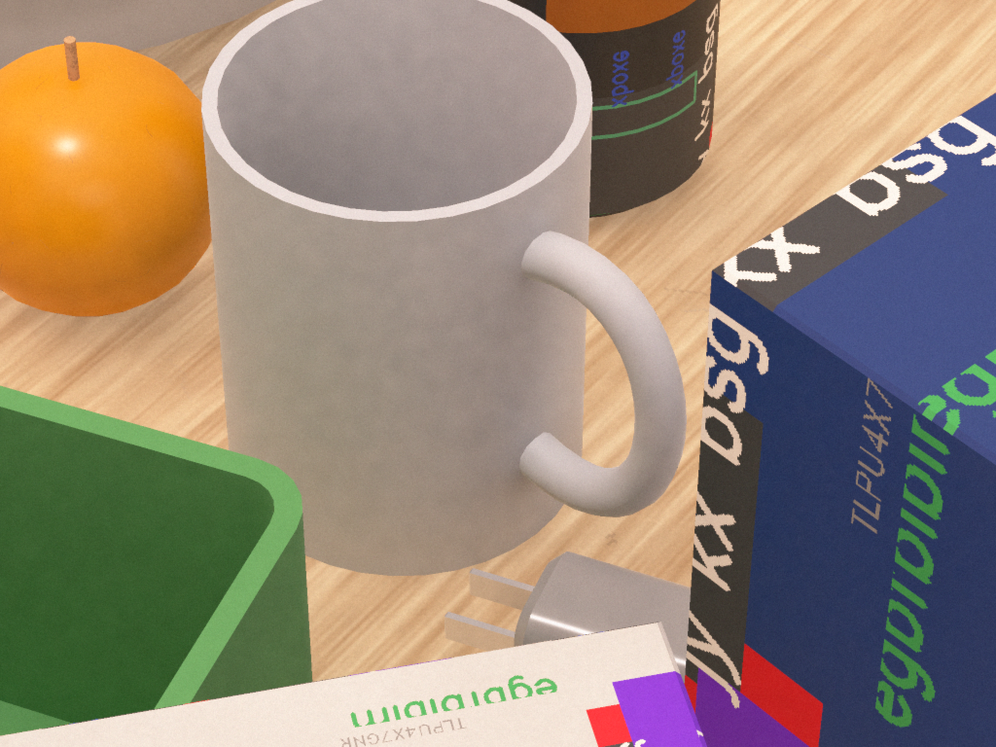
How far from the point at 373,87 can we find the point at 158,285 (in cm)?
7.2

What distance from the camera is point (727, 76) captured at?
29.85 inches

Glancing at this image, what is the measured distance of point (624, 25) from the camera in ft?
2.21

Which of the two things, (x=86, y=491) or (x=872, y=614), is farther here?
(x=86, y=491)

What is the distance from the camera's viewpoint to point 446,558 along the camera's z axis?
633mm

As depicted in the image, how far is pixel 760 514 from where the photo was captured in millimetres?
440

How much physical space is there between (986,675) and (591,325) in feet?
0.93

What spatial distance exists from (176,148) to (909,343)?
287 millimetres

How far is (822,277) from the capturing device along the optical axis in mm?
418

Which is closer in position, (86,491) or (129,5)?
(86,491)

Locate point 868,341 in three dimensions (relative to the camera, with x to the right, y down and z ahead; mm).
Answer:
(49, -4, 408)

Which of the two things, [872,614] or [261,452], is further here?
[261,452]

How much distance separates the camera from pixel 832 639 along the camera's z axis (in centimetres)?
44.1

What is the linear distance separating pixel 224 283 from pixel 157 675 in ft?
0.27

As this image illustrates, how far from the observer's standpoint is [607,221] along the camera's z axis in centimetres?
71.8

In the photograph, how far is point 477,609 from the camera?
0.63 m

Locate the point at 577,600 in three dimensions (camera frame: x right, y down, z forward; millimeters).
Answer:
(15, 44, 592)
